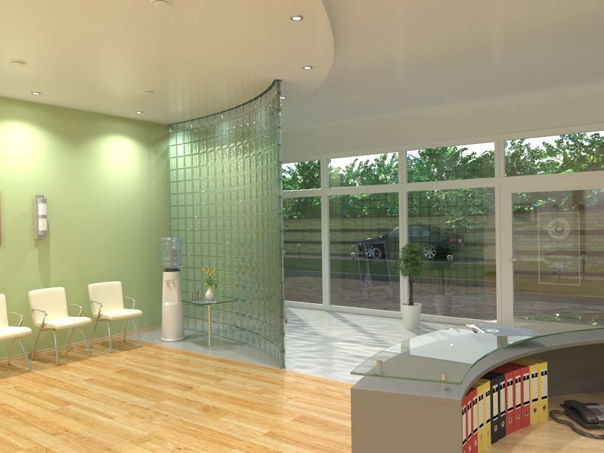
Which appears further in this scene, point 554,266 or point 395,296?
point 395,296

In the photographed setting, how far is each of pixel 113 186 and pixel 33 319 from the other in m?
2.24

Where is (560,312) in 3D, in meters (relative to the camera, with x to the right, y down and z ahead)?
(3.75, 1.24, 7.59)

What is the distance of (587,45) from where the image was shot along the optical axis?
17.9ft

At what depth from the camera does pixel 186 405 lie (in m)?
4.90

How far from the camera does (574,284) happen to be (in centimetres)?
747

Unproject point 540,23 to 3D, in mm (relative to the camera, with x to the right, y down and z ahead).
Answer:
(2206, -1878, 4848)

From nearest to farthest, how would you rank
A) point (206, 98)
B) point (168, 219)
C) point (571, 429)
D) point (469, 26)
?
point (571, 429) → point (469, 26) → point (206, 98) → point (168, 219)

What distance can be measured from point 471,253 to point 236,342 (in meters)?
3.94

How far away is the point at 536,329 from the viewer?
8.65 ft

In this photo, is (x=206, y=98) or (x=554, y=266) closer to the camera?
(x=206, y=98)

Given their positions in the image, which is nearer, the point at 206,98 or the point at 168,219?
the point at 206,98

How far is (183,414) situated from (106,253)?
381 centimetres

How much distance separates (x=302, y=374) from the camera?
5.85m

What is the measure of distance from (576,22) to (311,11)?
2579 millimetres

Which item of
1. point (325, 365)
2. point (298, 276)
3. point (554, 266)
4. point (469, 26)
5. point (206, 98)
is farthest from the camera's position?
point (298, 276)

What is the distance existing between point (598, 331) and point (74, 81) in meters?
5.72

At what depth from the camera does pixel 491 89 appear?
23.9 feet

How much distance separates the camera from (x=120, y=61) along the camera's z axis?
5.26 meters

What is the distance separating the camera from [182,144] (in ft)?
27.7

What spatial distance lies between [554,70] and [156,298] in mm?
6578

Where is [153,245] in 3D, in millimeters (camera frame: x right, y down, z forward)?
(-2399, 309, 8426)

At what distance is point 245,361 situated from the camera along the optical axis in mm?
6408
